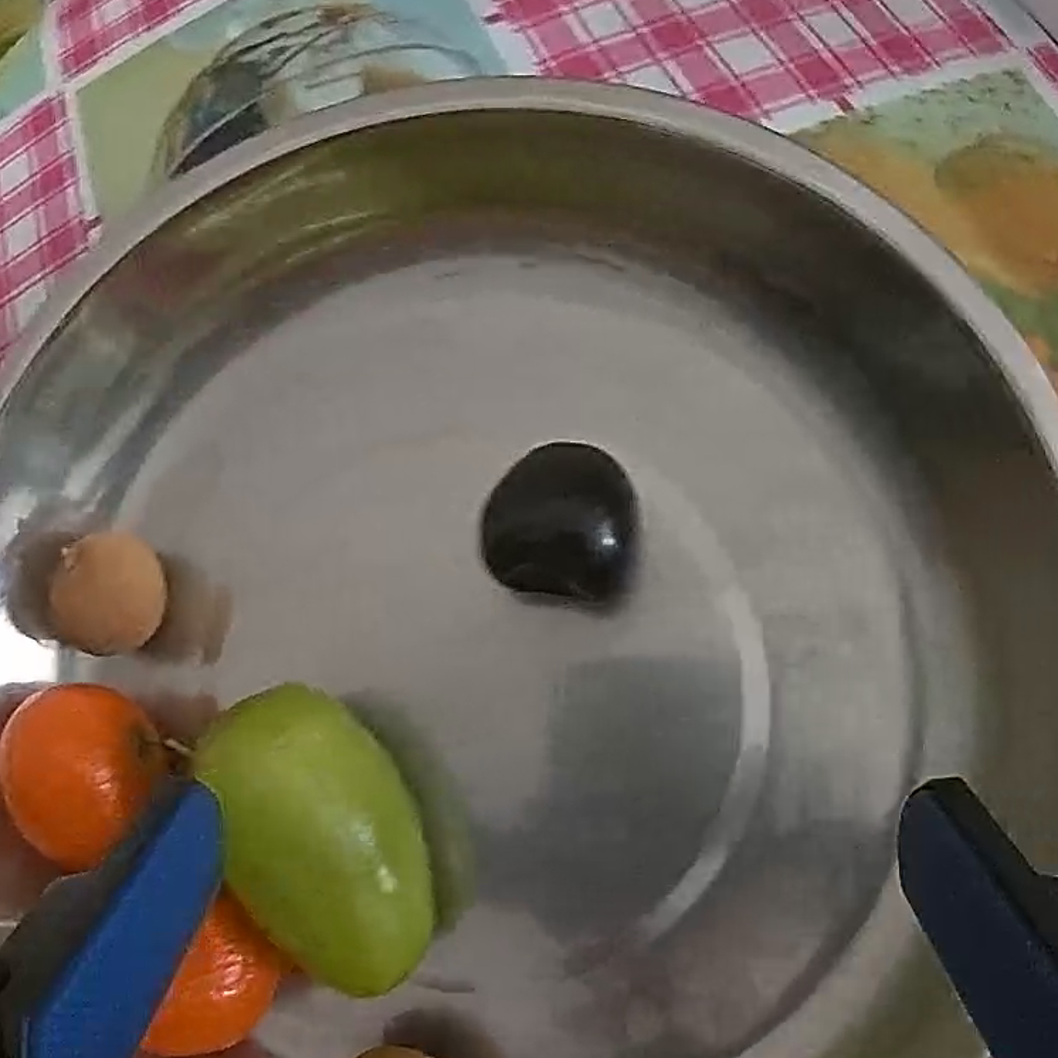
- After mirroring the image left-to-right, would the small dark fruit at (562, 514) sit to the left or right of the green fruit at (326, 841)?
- left
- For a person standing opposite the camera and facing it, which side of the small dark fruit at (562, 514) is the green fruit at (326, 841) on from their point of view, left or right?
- right
